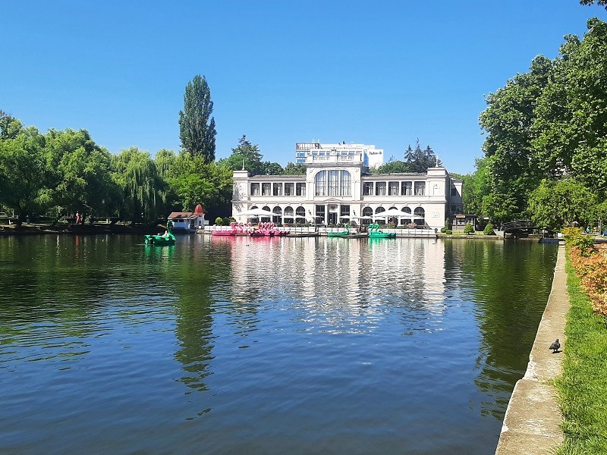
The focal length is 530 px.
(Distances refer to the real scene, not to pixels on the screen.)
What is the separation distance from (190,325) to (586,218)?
35.4m

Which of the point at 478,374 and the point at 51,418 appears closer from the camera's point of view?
the point at 51,418

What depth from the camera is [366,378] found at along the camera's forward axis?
8.88m

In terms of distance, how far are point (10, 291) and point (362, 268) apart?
1582 cm

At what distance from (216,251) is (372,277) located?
1745cm

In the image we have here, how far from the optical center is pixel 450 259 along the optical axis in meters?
32.9

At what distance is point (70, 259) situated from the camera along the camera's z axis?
94.6 feet

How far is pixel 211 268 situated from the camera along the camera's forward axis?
84.8 feet

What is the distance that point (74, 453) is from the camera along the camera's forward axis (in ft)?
20.3

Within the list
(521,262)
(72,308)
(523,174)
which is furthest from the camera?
(523,174)

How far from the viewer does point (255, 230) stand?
63.2m

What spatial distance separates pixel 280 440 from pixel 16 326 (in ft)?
28.5

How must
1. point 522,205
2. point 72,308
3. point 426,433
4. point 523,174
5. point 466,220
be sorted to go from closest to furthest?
point 426,433
point 72,308
point 523,174
point 522,205
point 466,220

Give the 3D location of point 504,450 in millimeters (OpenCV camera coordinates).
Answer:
(1912, 2129, 5082)

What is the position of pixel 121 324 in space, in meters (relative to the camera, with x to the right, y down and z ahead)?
(-4.35, 2.34, 12.78)

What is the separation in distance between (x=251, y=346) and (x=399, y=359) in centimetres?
298

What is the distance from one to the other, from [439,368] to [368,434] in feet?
10.7

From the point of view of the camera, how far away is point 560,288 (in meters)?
16.6

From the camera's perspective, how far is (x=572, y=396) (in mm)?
6457

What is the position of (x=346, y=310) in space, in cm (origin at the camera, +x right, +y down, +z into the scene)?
(120, 233, 1494)

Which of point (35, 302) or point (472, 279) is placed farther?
point (472, 279)

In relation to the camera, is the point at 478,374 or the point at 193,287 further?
the point at 193,287

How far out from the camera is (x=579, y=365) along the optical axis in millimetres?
7656
